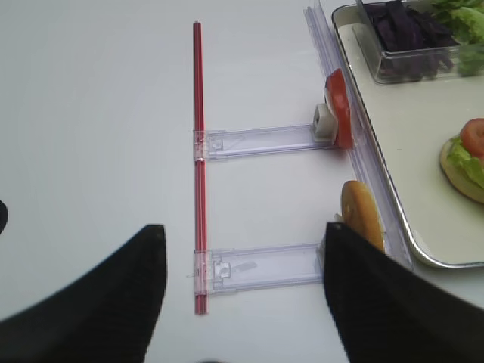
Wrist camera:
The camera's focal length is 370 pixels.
Where does the red tomato slice located at (473, 131) sit laterally compared with the fingertips? Tell me briefly.
About 225 millimeters to the right.

Given the gripper's current pointing direction, how far ahead of the fingertips is the red tomato slice located at (473, 131)? Tell me briefly.
About 245 millimeters, forward only.

